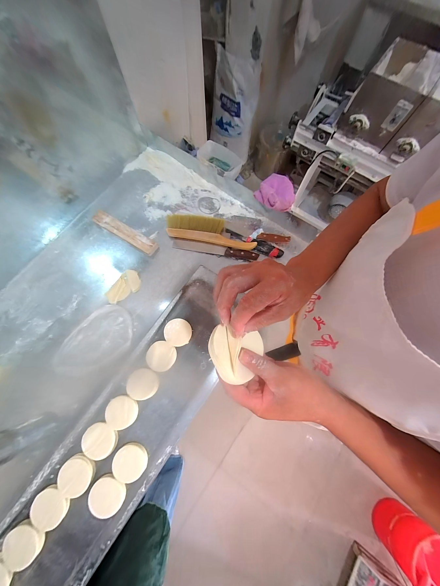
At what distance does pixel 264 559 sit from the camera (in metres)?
1.230

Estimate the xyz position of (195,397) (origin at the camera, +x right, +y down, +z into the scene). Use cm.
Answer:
(-7.5, 32.1, 58.5)

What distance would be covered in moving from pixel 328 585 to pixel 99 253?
230.2cm

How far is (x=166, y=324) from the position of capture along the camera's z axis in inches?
24.28

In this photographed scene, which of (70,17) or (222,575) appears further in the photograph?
(222,575)

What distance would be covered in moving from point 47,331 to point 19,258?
11.70 inches

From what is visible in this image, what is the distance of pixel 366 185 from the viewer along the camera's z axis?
3.963 feet

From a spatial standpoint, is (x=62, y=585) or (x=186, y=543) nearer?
(x=62, y=585)

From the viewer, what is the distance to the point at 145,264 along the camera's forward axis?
0.716 m

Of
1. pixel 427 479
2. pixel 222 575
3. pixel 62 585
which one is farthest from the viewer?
pixel 222 575

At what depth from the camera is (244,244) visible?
70.2cm

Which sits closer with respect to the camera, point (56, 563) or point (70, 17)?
point (56, 563)

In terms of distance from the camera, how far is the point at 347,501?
126.6cm

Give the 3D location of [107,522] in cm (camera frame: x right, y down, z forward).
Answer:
(-29.8, 60.7, 50.3)

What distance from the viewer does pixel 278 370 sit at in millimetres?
245

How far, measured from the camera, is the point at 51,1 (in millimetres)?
694

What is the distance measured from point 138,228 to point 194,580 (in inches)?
84.51

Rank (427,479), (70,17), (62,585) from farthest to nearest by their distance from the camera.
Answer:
(70,17), (62,585), (427,479)

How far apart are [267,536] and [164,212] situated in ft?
6.899

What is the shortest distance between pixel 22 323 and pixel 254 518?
1793mm

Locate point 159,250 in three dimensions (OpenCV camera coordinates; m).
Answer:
(-0.233, -0.165, 0.730)

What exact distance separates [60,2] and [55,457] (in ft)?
4.939

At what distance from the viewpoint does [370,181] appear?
1.172 meters
